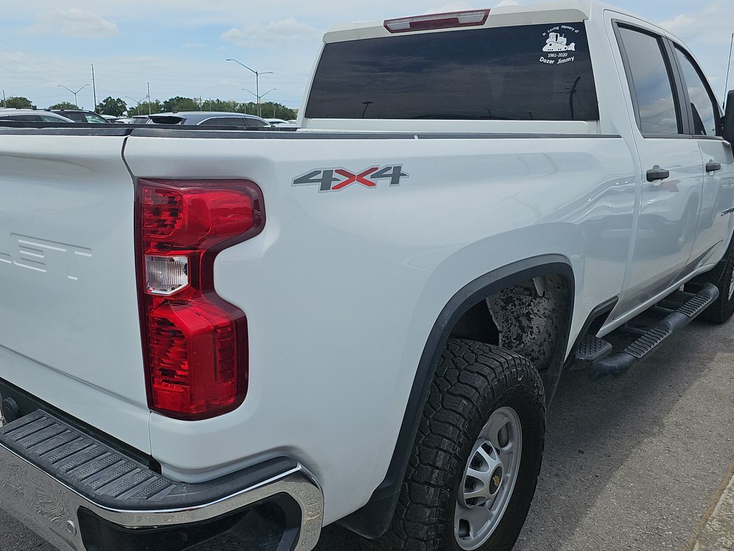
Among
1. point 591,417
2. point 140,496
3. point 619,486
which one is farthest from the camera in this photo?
point 591,417

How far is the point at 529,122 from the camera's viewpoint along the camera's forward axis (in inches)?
131

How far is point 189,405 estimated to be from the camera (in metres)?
1.54

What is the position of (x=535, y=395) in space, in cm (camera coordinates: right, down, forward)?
(60, 43, 255)

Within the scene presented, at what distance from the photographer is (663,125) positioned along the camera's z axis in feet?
12.4

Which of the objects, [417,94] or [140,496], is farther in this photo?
[417,94]

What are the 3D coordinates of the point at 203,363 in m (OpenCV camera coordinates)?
(-0.36, 0.19, 1.52)

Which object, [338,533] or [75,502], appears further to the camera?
[338,533]

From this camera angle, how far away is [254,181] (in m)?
1.55

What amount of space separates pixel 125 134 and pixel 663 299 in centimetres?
415

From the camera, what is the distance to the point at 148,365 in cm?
157

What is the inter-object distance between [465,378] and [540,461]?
2.23 feet

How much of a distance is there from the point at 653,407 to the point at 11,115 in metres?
13.0

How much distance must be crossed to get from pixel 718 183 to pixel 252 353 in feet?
12.9

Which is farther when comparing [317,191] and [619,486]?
[619,486]

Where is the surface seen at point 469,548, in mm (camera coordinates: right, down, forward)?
(355, 948, 2439)

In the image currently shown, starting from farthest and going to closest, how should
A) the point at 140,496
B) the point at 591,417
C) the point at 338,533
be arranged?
1. the point at 591,417
2. the point at 338,533
3. the point at 140,496

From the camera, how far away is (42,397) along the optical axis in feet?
6.31

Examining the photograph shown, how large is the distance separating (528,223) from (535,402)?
0.66 m

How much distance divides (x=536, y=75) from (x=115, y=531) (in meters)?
2.72

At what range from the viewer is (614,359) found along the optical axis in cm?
343

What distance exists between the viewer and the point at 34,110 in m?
14.8

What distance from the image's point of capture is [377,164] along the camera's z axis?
1827mm
